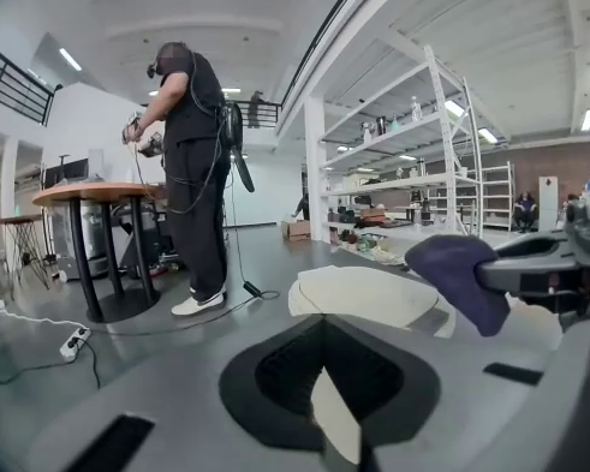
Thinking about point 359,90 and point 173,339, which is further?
point 359,90

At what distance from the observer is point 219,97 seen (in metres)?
0.827

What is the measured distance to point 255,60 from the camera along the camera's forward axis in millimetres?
4323

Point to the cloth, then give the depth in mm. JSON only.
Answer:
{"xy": [457, 270], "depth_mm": 151}

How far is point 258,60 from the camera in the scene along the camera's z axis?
14.246ft

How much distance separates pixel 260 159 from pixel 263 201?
1.384 m

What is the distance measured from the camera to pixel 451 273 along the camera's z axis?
0.156 meters

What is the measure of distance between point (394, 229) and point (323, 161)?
1652 mm

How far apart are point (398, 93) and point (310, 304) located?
1.827 m

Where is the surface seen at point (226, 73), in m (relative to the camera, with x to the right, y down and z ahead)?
(-2.577, -5.544, 4.857)

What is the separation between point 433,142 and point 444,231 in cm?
90.9

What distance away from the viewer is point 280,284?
135.8 cm

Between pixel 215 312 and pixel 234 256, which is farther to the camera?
pixel 234 256

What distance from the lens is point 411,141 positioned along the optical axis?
1.340 m

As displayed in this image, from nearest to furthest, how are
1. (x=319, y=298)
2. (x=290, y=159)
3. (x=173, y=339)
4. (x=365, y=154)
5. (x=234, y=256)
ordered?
(x=319, y=298)
(x=173, y=339)
(x=365, y=154)
(x=234, y=256)
(x=290, y=159)

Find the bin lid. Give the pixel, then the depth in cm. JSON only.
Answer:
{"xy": [355, 293], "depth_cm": 28.7}

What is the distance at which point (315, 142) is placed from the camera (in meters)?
2.521

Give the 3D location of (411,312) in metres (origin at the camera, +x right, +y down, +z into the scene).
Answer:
(0.153, 0.107, 0.206)

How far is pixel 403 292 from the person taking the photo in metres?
0.263
